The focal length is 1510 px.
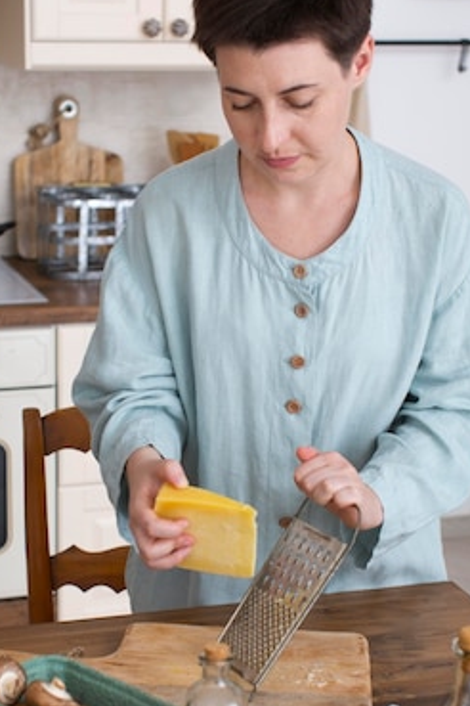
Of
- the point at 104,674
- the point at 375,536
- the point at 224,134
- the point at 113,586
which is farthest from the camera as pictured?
the point at 224,134

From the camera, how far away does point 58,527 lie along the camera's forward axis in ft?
12.3

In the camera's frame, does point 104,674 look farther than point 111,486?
No

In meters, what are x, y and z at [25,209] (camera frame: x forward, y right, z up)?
(4.12, -0.57, 0.39)

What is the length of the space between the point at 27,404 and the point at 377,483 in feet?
5.98

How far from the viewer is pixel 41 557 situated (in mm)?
2313

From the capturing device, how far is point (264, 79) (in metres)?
1.84

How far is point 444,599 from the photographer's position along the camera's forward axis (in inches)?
81.2

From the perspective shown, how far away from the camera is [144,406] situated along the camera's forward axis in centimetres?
208

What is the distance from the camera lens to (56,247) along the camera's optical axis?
154 inches

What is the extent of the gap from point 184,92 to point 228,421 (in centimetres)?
229

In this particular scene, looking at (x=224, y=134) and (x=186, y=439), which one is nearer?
(x=186, y=439)

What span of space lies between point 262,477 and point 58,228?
6.29ft

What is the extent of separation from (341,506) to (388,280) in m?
0.41

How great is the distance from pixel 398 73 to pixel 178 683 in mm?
3108

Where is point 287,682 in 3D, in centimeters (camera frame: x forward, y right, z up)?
(172, 6, -38)

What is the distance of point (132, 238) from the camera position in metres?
2.15

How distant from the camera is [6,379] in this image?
141 inches

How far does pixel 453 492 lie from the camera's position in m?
2.00

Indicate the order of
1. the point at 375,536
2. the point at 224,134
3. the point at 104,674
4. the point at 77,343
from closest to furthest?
the point at 104,674, the point at 375,536, the point at 77,343, the point at 224,134

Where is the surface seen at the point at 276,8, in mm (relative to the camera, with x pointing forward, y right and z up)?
(1816, 49, 408)

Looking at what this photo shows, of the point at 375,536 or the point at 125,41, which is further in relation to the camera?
the point at 125,41

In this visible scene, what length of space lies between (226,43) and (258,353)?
444mm
